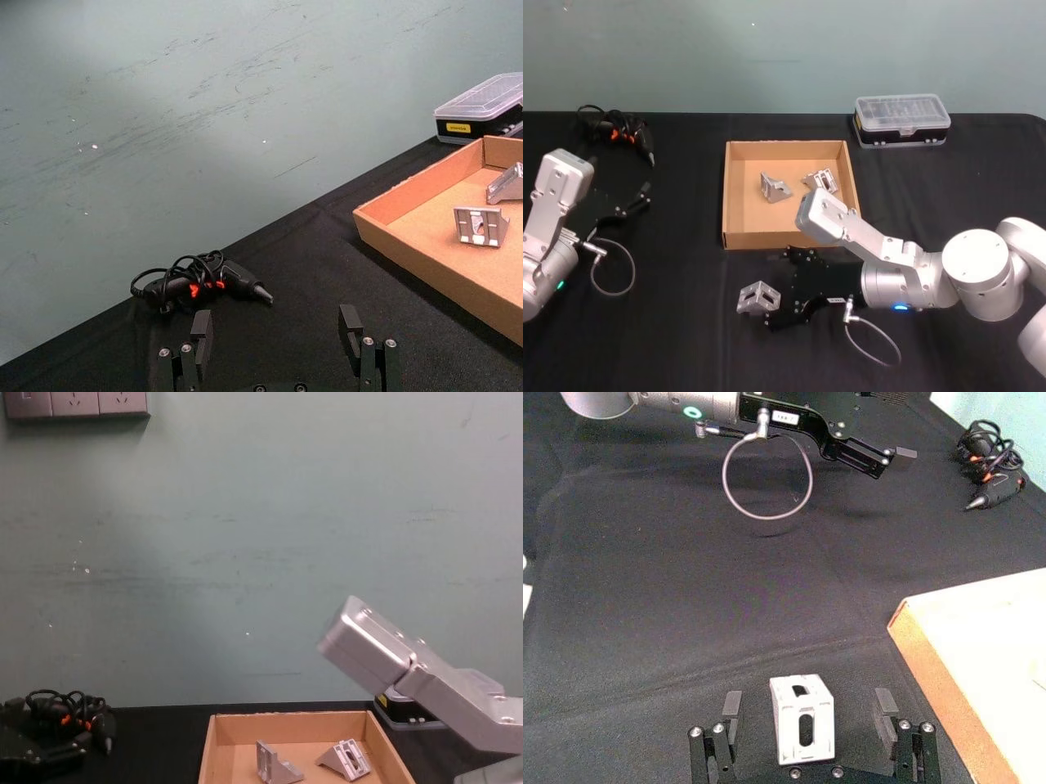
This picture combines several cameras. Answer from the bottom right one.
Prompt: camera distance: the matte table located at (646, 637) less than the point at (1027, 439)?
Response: Yes.

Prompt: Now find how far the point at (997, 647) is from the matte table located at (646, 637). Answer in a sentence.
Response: I'd say 28.1 centimeters.

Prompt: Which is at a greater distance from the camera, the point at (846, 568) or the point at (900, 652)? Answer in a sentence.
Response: The more distant is the point at (846, 568).

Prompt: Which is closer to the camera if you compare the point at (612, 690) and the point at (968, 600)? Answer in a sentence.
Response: The nearer one is the point at (612, 690).

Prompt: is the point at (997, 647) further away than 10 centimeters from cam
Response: Yes.

